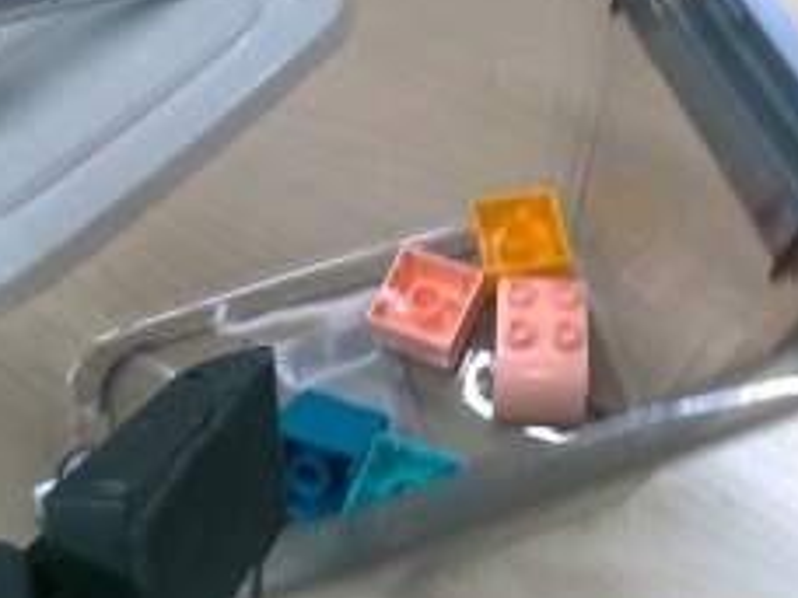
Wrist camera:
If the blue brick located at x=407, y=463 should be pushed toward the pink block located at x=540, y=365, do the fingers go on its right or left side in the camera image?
left
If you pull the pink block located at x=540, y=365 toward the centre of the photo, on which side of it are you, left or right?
left
